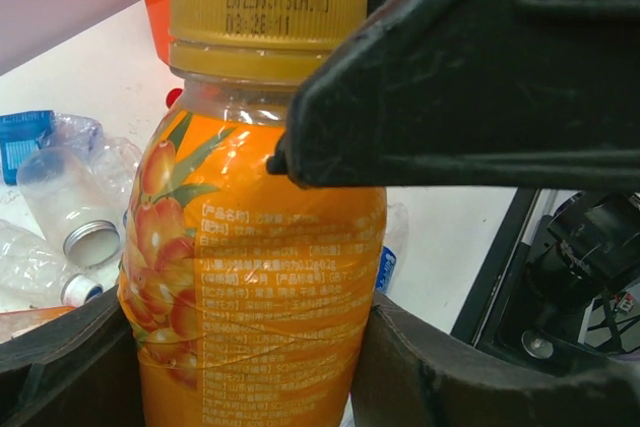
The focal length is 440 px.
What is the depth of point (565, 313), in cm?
44.8
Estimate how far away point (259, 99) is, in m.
0.08
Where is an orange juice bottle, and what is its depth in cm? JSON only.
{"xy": [254, 286], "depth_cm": 8.3}
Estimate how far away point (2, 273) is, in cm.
40.6
